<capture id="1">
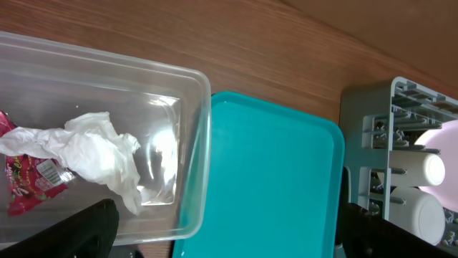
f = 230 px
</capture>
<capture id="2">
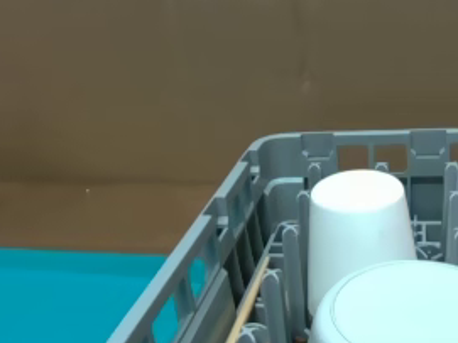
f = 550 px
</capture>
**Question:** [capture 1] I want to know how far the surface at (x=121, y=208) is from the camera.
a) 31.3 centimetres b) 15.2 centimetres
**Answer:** a)

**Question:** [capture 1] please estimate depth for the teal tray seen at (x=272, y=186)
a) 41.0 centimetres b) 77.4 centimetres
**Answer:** a)

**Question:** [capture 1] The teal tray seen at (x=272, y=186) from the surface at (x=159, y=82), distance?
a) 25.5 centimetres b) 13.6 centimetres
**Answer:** a)

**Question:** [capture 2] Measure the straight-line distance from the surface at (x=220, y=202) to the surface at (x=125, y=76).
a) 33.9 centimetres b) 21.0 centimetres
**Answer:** a)

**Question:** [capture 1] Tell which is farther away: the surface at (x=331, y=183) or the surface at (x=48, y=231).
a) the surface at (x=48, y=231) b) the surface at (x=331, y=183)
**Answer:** b)

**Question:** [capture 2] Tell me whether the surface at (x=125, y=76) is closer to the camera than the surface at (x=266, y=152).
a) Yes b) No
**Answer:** b)

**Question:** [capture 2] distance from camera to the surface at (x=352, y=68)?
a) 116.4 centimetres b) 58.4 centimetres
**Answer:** b)

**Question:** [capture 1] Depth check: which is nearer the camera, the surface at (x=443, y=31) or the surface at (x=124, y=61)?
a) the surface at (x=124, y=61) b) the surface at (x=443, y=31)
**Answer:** a)

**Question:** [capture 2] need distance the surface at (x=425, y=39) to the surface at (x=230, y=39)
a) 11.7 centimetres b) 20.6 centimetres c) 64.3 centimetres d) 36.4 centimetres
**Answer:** b)

